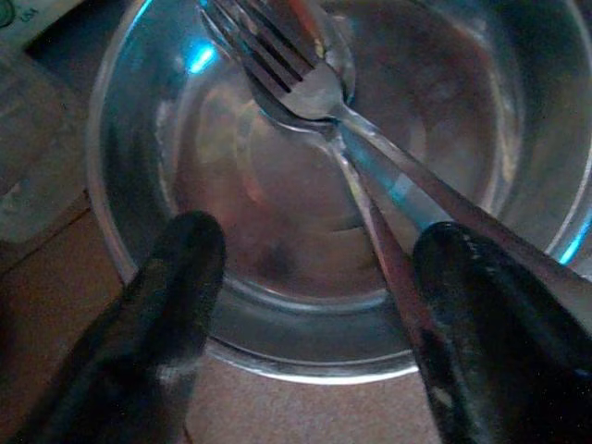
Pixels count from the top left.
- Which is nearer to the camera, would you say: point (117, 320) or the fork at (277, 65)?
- point (117, 320)
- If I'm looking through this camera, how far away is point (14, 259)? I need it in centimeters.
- About 18.4 centimeters.
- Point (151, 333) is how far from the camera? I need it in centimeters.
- It's about 6.0 centimeters away.
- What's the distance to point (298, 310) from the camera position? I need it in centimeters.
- It's 13.7 centimeters away.
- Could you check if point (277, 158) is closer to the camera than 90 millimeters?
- no
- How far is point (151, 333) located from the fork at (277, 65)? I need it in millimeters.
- Best guess: 119 millimeters.
